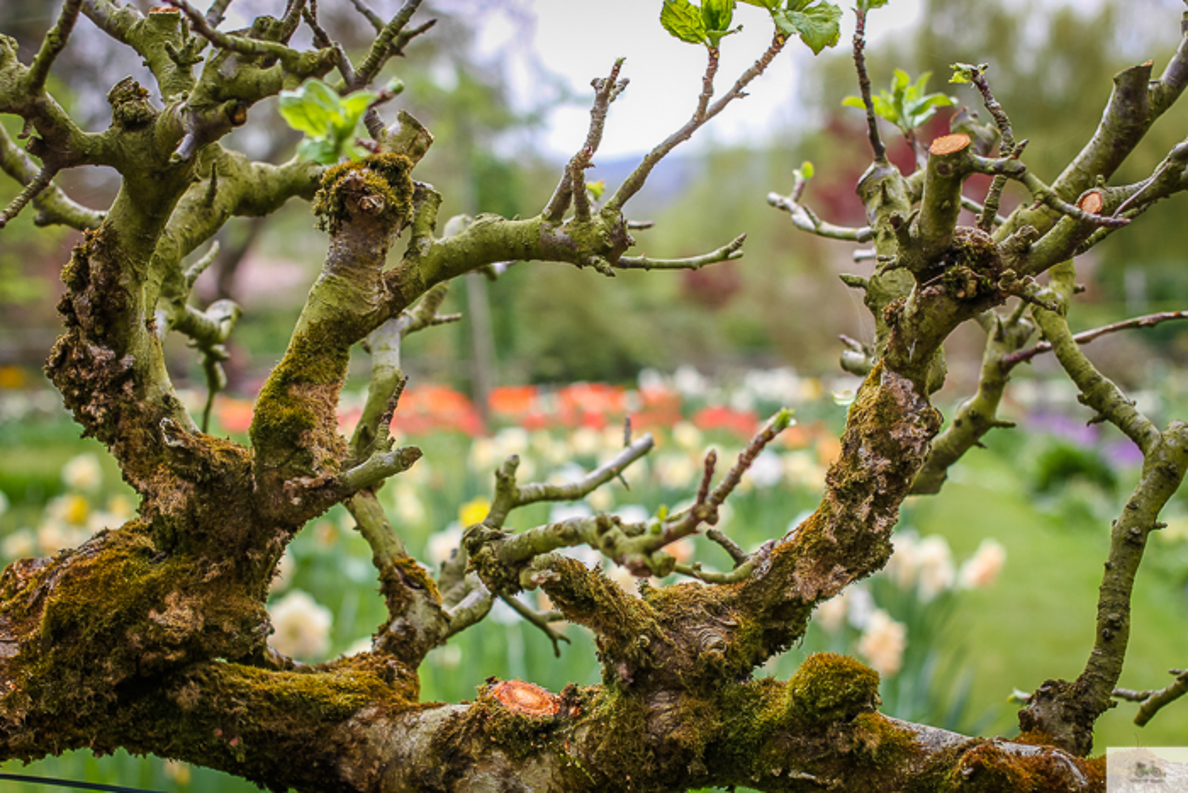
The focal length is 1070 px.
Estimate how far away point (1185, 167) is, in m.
0.524
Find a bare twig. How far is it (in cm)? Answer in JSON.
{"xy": [693, 126], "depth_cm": 54.5}
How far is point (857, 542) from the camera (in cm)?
55.4
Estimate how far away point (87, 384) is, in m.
0.591
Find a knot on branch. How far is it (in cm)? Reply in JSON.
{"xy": [365, 191], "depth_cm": 55.6}
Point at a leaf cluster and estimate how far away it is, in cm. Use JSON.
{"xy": [328, 119], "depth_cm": 42.8}
